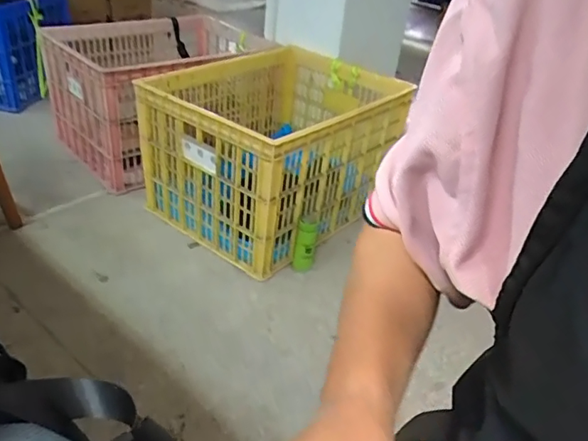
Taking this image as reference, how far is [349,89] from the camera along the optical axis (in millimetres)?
2102

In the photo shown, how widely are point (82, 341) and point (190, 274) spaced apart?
396 millimetres

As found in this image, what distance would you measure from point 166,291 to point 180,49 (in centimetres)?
146.9

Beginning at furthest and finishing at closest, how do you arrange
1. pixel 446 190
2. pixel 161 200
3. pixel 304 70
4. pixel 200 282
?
pixel 304 70, pixel 161 200, pixel 200 282, pixel 446 190

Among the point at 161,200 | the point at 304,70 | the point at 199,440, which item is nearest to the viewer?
the point at 199,440

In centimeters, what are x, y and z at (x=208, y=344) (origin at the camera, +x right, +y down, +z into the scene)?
(-26.2, 38.0, 157.6)

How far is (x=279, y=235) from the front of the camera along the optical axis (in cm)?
167.5

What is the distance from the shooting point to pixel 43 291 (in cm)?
171.6

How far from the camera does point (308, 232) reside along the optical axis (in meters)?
1.669

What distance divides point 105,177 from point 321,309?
4.446 ft

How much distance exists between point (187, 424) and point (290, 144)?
78.7 centimetres

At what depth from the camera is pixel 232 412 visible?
1.349 meters

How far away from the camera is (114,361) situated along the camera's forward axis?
1503 millimetres

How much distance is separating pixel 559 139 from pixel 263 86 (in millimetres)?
1973

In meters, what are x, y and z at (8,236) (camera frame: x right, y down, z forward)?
(-1.057, 0.059, 1.889)

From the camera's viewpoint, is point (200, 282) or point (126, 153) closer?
point (200, 282)

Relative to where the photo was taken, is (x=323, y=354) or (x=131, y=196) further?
(x=131, y=196)

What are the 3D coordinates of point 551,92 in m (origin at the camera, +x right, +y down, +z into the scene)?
(0.108, -0.054, 0.219)

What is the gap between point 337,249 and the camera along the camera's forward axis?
6.246ft

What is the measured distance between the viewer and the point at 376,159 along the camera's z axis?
1.990 metres

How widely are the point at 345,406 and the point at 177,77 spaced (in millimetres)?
1778

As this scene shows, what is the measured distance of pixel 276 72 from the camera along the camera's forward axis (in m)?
2.112

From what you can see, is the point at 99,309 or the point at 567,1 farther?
the point at 99,309
